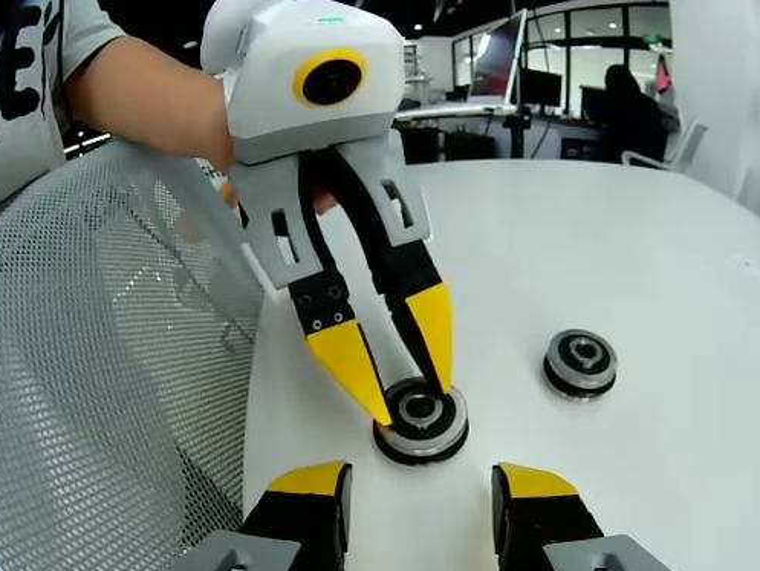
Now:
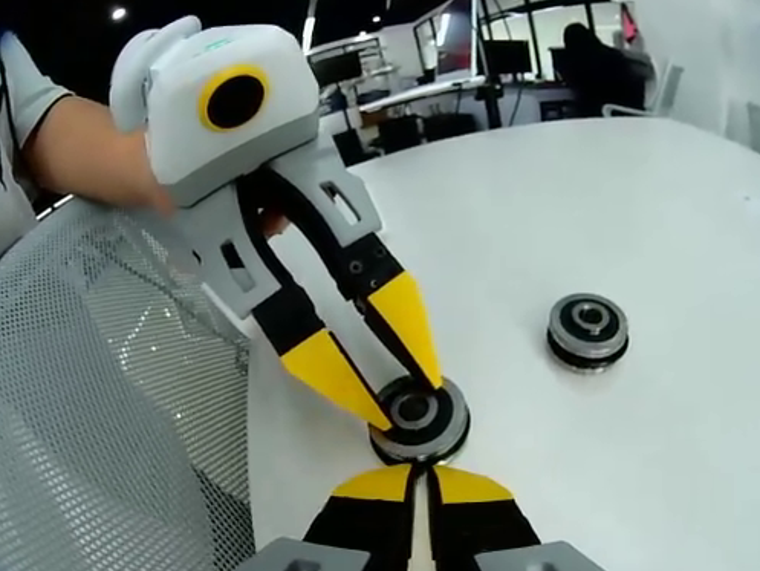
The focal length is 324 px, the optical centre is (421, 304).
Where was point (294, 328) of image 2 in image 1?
[326, 311]
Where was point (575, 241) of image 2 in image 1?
[580, 280]
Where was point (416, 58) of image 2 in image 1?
[449, 73]
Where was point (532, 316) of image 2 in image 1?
[532, 341]
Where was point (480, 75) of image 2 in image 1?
[513, 104]
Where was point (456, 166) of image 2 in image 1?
[477, 188]
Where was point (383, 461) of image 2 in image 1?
[381, 451]
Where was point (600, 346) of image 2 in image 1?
[590, 378]
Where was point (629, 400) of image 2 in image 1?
[610, 429]
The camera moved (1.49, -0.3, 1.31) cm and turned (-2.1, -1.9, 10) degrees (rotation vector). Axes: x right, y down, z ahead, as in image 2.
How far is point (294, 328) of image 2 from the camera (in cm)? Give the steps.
Same point in image 1: (326, 311)
Lens distortion: too large to triangulate
Depth by eye ≈ 11.3 cm
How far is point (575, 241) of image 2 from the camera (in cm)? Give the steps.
Same point in image 1: (580, 280)
Lens distortion: too large to triangulate
Depth by eye ≈ 23.0 cm
